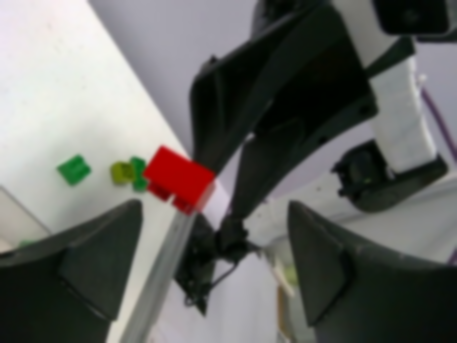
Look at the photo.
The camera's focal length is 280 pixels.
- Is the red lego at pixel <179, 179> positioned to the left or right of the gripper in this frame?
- left
